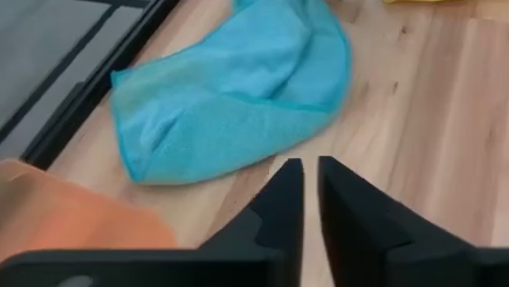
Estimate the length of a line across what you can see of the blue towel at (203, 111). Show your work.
Actual size ≈ 27.4 cm
Opposite edges: (127, 171), (331, 12)
Apparent size = √((331 - 127)² + (171 - 12)²) = 259 px
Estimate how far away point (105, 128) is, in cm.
40.5
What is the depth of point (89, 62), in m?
1.85
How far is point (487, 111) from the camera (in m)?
0.32
